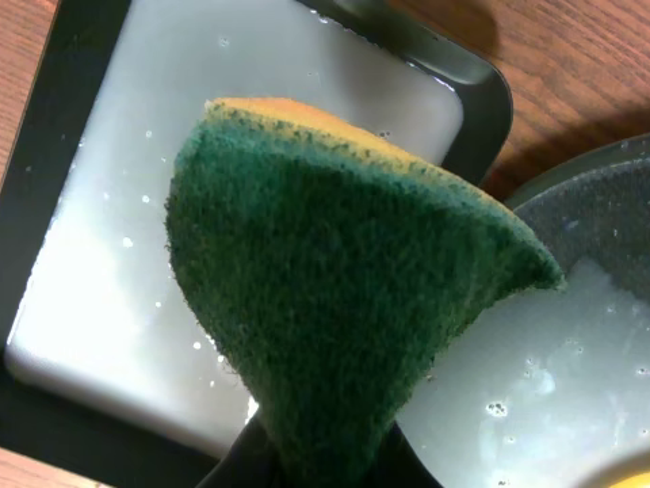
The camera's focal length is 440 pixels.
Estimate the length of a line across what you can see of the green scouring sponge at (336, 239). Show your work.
Actual span ≈ 4.5 cm
Edges: (222, 352), (419, 159)
Apparent span = √((419 - 222)² + (352 - 159)²) = 276 px
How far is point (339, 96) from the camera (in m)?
0.222
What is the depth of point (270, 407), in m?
0.069
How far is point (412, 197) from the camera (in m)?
0.066
